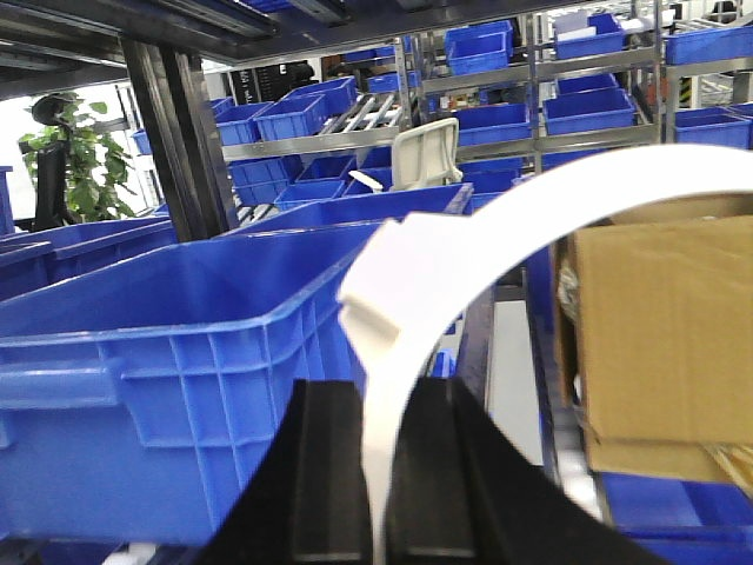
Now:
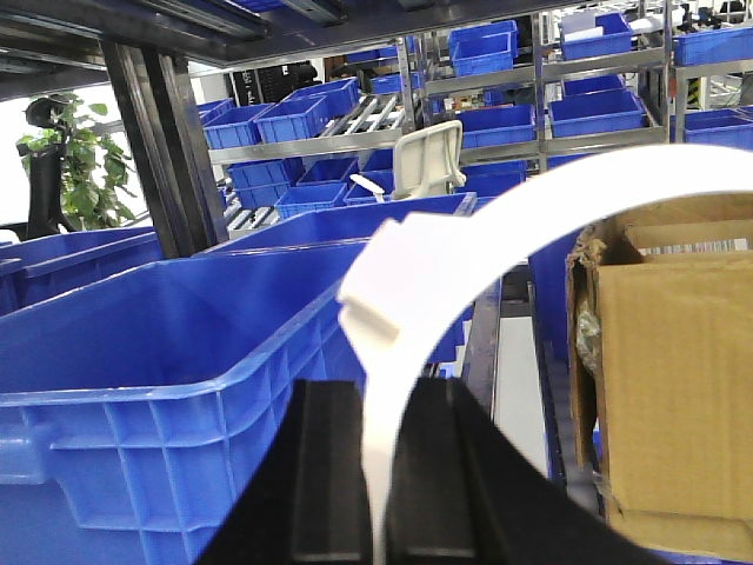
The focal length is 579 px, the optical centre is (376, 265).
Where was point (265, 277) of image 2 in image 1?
[280, 255]
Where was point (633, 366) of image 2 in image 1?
[606, 313]
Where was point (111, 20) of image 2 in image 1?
[136, 21]
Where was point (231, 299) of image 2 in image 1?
[248, 277]
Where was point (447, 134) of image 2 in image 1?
[444, 131]
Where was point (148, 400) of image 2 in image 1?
[207, 333]
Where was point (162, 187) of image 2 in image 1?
[178, 179]
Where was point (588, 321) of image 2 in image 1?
[568, 276]
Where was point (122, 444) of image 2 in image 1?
[184, 371]
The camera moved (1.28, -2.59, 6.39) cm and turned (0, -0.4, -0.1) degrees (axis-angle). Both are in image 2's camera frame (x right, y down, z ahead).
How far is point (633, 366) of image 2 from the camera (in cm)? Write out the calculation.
Match in image 1: (606, 313)
Lens distortion: small
Without the rotation = (606, 313) rotated by (0, 0.4, 0.1) degrees = (611, 314)
Shift in y = 314 - 366 = -52 px
Pixels from centre = 314 - 265 = 49 px
Depth = (focal length * move down - pixels from centre * move ahead) / shift = (579 * (-2.59) - 49 * 6.39) / (-52) = (-1499.61 - 313.11) / (-52) = -1812.72 / (-52) = 34.9 cm
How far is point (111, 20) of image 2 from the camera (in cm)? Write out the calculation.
Match in image 1: (136, 21)
Lens distortion: small
Without the rotation = (136, 21) rotated by (0, 0.4, 0.1) degrees = (141, 21)
Shift in x = 141 - 111 = 30 px
Pixels from centre = 141 - 376 = -235 px
Depth = (focal length * move right - pixels from centre * move ahead) / shift = (579 * 1.28 - (-235) * 6.39) / 30 = (741.12 - (-1501.65)) / 30 = 2242.77 / 30 = 74.8 cm
